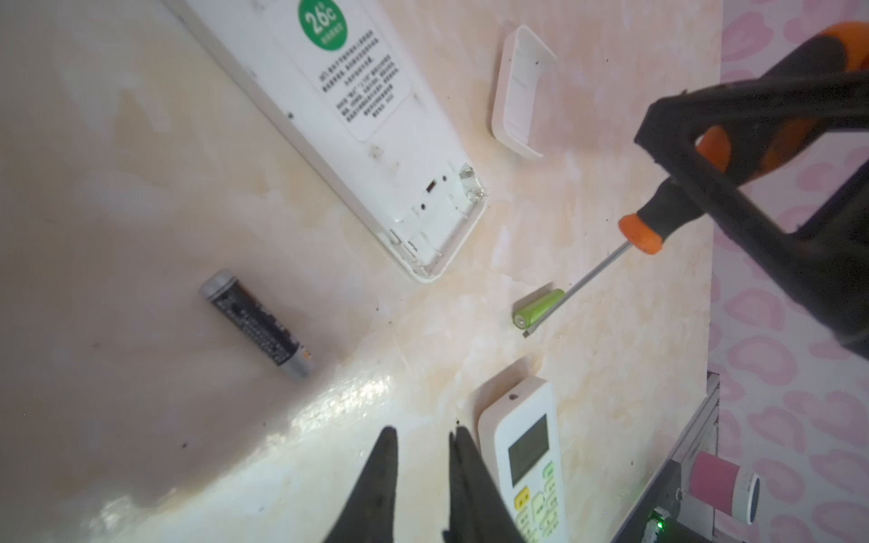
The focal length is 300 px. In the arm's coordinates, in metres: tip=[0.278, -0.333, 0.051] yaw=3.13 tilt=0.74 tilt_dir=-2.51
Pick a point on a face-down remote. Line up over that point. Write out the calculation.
Face-down remote: pixel (358, 140)
Where the gripper would land: (361, 396)
Error right in the image: about -0.010 m
Error up in the image: about 0.091 m
Image right, in the arm's axes = (cos(yaw), sin(yaw)) = (cos(3.13), sin(3.13)) = (-1.000, 0.012)
Image up, in the arm's axes = (-sin(yaw), cos(yaw)) = (-0.012, -1.000)
Move = error right * image right + error up * image up = -0.010 * (-1.000, 0.012) + 0.091 * (-0.012, -1.000) = (0.009, -0.091) m
Target = tip + move = (0.278, -0.333) + (0.009, -0.091) = (0.287, -0.424) m
Length of the move = sqrt(0.009^2 + (-0.091)^2) = 0.091 m
Lined up before moving (within 0.02 m)? 0.091 >= 0.02, so no
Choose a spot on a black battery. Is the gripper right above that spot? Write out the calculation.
Black battery: pixel (256, 324)
Where the gripper would land: (361, 396)
Error right in the image: about -0.039 m
Error up in the image: about 0.036 m
Image right, in the arm's axes = (cos(yaw), sin(yaw)) = (cos(3.13), sin(3.13)) = (-1.000, 0.012)
Image up, in the arm's axes = (-sin(yaw), cos(yaw)) = (-0.012, -1.000)
Move = error right * image right + error up * image up = -0.039 * (-1.000, 0.012) + 0.036 * (-0.012, -1.000) = (0.039, -0.036) m
Target = tip + move = (0.278, -0.333) + (0.039, -0.036) = (0.317, -0.369) m
Length of the move = sqrt(0.039^2 + (-0.036)^2) = 0.053 m
Lined up (within 0.02 m)? 0.053 >= 0.02, so no
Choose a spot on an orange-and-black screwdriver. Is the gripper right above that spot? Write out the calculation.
Orange-and-black screwdriver: pixel (671, 209)
Where the gripper would land: (361, 396)
Error right in the image: about 0.099 m
Error up in the image: about 0.072 m
Image right, in the arm's axes = (cos(yaw), sin(yaw)) = (cos(3.13), sin(3.13)) = (-1.000, 0.012)
Image up, in the arm's axes = (-sin(yaw), cos(yaw)) = (-0.012, -1.000)
Move = error right * image right + error up * image up = 0.099 * (-1.000, 0.012) + 0.072 * (-0.012, -1.000) = (-0.100, -0.071) m
Target = tip + move = (0.278, -0.333) + (-0.100, -0.071) = (0.178, -0.404) m
Length of the move = sqrt((-0.100)^2 + (-0.071)^2) = 0.123 m
Lined up (within 0.02 m)? 0.123 >= 0.02, so no
